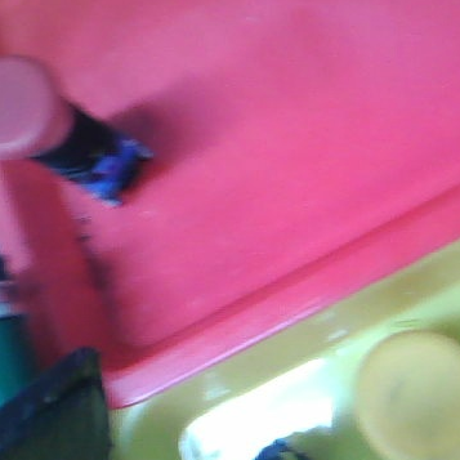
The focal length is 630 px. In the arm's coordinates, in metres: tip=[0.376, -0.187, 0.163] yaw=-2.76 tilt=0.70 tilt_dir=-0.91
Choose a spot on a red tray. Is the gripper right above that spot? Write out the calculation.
Red tray: at (411, 92)
Where the gripper would land: (368, 398)
Error right in the picture ≈ 0.017 m
Error up in the picture ≈ 0.129 m
Picture right, in the arm's axes = (cos(yaw), sin(yaw)) = (cos(-2.76), sin(-2.76)) = (-0.928, -0.372)
Picture up, in the arm's axes = (-sin(yaw), cos(yaw)) = (0.372, -0.928)
Move = error right × picture right + error up × picture up = 0.017 × (-0.928, -0.372) + 0.129 × (0.372, -0.928) = (0.032, -0.126) m
New position = tip + move = (0.376, -0.187) + (0.032, -0.126) = (0.408, -0.313) m
Length of the move = √(0.032² + (-0.126)²) = 0.130 m
Lined up (within 0.02 m)? 0.130 ≥ 0.02, so no
